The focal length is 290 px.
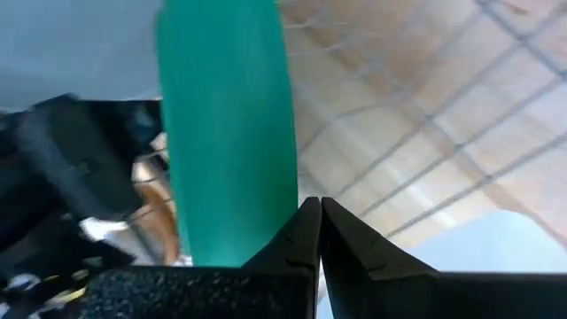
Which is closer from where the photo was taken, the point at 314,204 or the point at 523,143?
the point at 314,204

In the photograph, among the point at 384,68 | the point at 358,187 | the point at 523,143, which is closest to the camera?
the point at 523,143

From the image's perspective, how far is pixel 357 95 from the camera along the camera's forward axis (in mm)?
236

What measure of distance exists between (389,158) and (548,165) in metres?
0.099

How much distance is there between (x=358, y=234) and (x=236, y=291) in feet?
0.150

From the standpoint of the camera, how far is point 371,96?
229 millimetres

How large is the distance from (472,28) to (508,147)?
7.9cm

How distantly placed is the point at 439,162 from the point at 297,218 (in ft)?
0.566

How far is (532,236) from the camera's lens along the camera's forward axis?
0.636 ft

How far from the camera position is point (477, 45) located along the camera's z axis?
0.175 metres

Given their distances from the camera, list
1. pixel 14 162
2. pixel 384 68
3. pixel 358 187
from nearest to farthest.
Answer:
pixel 14 162 → pixel 384 68 → pixel 358 187

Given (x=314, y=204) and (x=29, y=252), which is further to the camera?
(x=29, y=252)

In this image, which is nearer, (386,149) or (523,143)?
(523,143)

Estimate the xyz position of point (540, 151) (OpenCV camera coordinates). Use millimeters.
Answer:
(157, -6, 174)

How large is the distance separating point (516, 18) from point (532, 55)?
0.023 meters

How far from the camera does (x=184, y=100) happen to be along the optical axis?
0.327ft

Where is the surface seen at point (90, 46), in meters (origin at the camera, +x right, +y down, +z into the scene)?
(-0.154, -0.091, 0.223)

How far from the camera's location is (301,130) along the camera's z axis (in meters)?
0.286

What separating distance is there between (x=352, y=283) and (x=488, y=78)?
6.92 inches

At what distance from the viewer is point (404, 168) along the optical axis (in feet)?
0.768

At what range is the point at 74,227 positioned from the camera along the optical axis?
155 mm

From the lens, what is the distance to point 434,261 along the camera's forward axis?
24.8cm

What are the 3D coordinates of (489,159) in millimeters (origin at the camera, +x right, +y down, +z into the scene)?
(139, -2, 193)
